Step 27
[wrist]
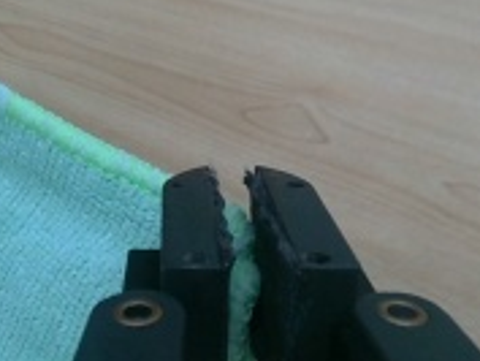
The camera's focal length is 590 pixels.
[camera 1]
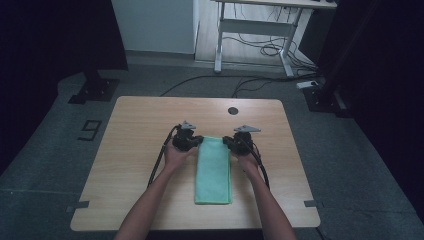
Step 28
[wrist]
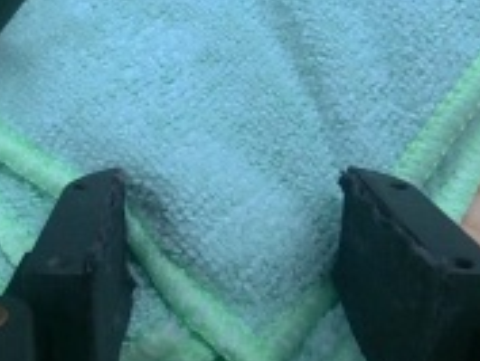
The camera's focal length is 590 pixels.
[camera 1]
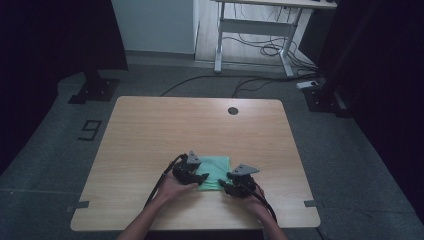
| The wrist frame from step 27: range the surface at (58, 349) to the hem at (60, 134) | 0.039 m |
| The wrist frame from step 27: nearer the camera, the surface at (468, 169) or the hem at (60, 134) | the hem at (60, 134) |
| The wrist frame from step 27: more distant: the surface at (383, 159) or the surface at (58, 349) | the surface at (383, 159) |
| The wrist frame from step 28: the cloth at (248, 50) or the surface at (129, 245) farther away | the cloth at (248, 50) |
